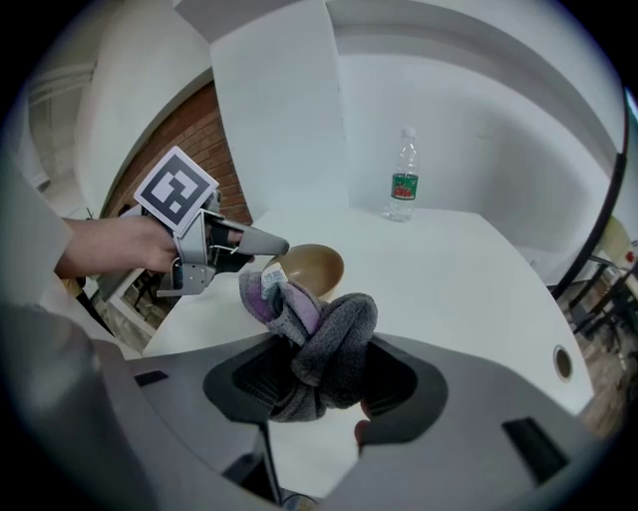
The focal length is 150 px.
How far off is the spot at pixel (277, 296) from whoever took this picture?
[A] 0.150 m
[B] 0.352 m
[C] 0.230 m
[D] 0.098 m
[D] 0.098 m
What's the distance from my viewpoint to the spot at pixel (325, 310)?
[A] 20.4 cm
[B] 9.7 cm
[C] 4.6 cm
[B] 9.7 cm
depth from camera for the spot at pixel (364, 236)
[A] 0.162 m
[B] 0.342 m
[B] 0.342 m
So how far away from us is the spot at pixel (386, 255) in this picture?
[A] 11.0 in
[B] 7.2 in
[A] 11.0 in
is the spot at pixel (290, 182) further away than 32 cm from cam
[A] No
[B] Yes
[B] Yes
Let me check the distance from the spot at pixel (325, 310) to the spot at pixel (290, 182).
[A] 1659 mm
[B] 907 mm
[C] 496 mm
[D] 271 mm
[C] 496 mm
